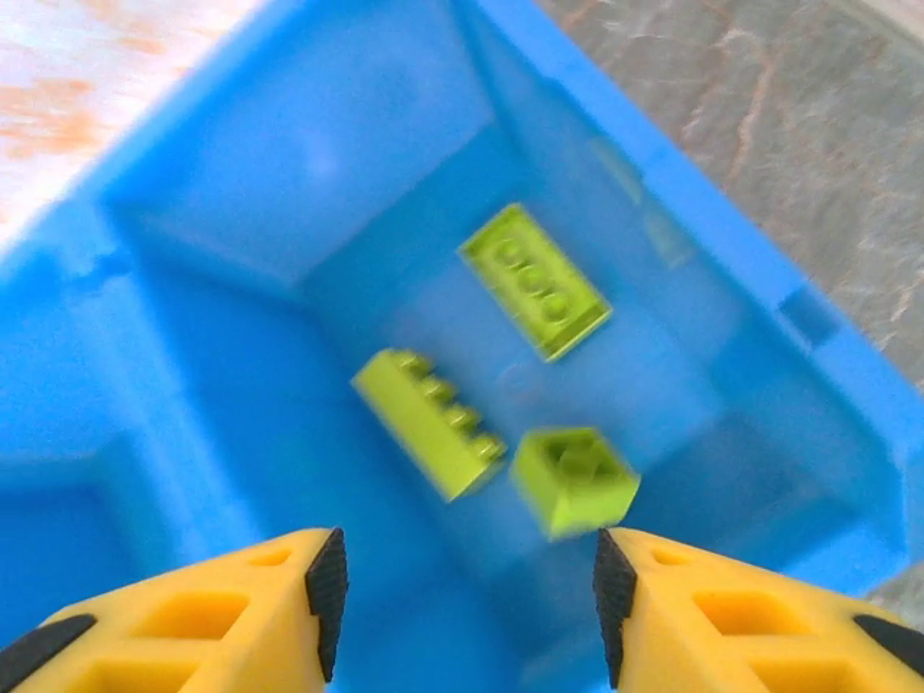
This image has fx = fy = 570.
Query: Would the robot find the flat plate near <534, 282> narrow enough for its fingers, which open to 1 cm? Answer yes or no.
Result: no
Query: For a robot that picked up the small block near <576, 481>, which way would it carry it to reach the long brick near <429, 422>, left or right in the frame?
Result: left
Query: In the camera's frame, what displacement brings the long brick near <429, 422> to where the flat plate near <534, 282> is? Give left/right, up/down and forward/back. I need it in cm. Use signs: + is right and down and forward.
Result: (4.3, -5.6, 1.9)
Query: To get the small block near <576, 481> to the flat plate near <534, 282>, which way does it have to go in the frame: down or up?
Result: up
